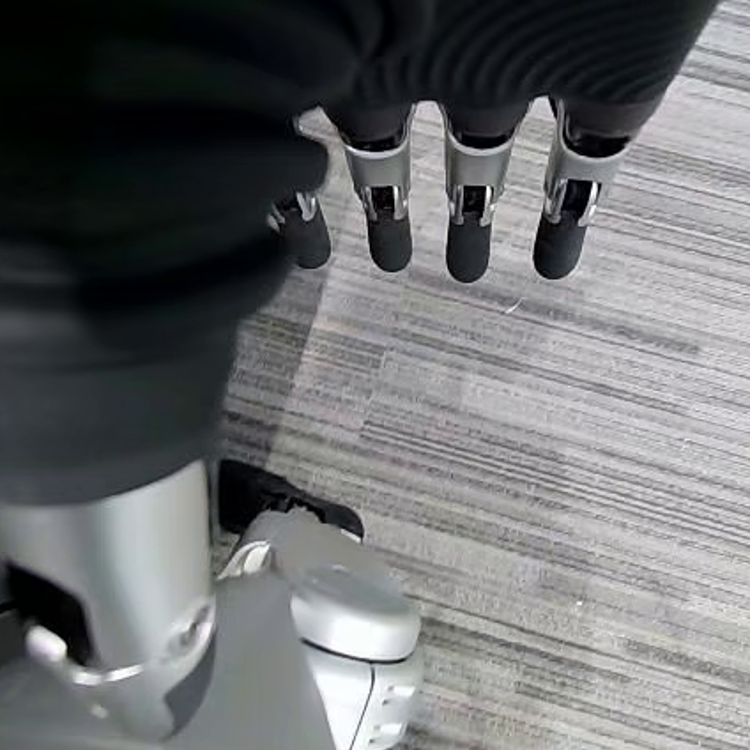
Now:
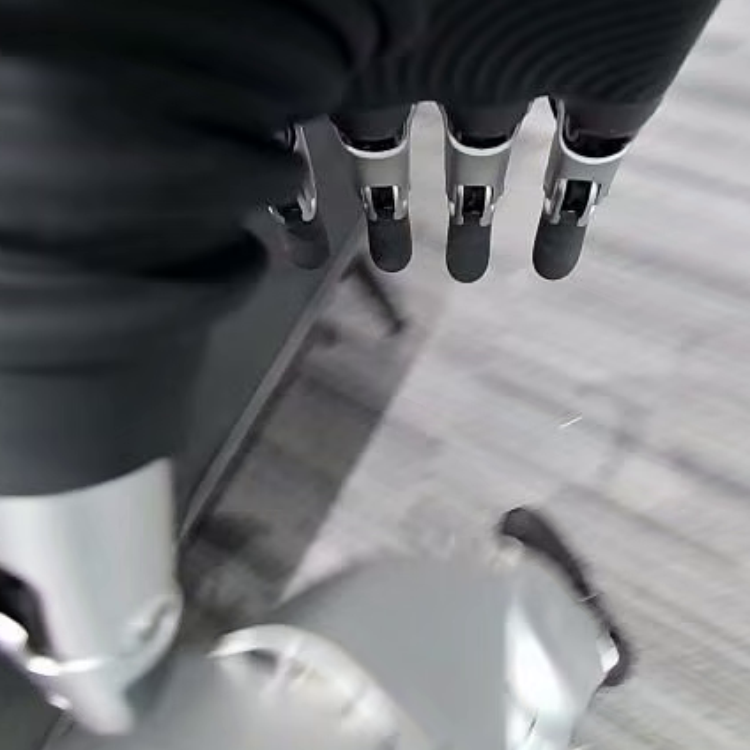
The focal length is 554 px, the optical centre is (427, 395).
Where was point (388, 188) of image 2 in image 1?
on the gripper
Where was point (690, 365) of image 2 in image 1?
[601, 241]
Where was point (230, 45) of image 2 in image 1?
on the gripper
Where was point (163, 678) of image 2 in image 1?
on the gripper
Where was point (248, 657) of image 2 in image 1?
moved
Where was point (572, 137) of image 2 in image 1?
on the gripper
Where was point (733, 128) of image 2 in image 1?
out of view
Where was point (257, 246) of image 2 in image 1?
on the gripper
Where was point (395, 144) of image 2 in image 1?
on the gripper
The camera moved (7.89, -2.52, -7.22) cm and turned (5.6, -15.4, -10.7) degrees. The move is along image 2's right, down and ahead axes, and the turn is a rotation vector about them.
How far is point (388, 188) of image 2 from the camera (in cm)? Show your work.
Match in image 1: it moves with the camera, so can't triangulate
Depth by eye ≈ 16.6 cm
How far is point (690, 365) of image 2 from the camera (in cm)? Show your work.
Match in image 1: (601, 241)
Lens distortion: small
With the camera's turn undone = (601, 241) rotated by (-5.6, 15.4, 10.7) degrees = (803, 334)
Disparity in x = 803 - 690 = 113 px
Pixels from centre = 803 - 427 = 376 px
Depth = (focal length * move right - pixels from centre * move ahead) / disparity = (554 * 7.89 - 376 * (-7.22)) / 113 = (4371.06 - (-2714.72)) / 113 = 7085.78 / 113 = 62.7 cm
